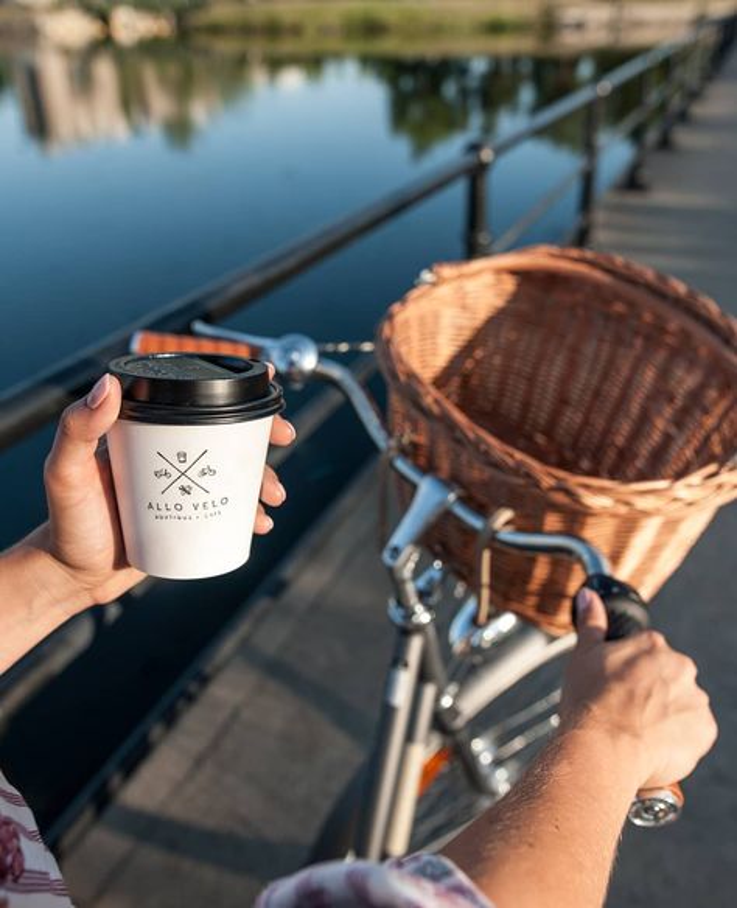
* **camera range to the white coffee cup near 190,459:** 57.6 cm.
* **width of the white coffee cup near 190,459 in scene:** 7.5 cm.
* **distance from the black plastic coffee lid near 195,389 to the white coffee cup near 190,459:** 3.8 cm.
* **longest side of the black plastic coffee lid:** 8.0 cm.
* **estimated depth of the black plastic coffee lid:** 55.8 cm.
